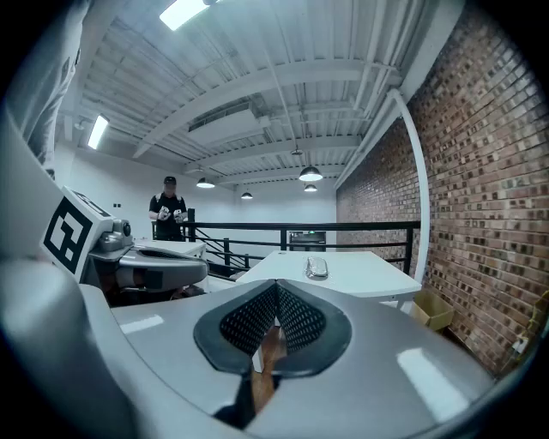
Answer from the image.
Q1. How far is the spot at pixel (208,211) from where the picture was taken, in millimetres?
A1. It's 5074 millimetres away.

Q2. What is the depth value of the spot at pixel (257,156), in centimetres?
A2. Roughly 331.8 centimetres from the viewpoint.

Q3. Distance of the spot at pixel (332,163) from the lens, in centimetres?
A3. 443.2 centimetres or so.

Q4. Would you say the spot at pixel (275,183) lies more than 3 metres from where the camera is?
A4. Yep.

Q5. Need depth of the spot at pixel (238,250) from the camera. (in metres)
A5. It's roughly 5.591 metres from the lens.

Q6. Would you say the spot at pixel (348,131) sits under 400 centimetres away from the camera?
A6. Yep.

